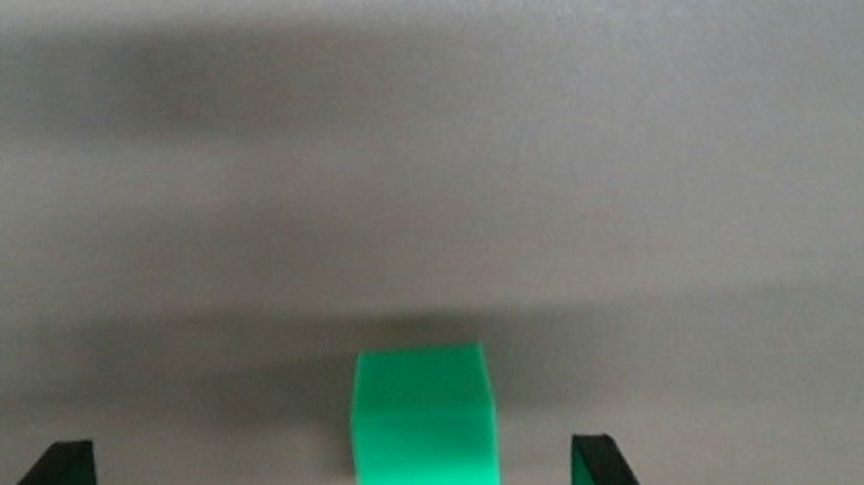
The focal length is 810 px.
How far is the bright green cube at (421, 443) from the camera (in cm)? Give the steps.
Actual size ≈ 3.5 cm
Edges: (355, 448), (496, 438)
Size in pixels = √((496 - 355)² + (448 - 438)²) = 141 px
Distance = focal length · actual size / size in pixels = 810 · 3.5 / 141 = 20.1 cm
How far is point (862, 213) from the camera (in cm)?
21.5
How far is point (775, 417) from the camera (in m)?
0.229
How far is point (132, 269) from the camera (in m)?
0.222
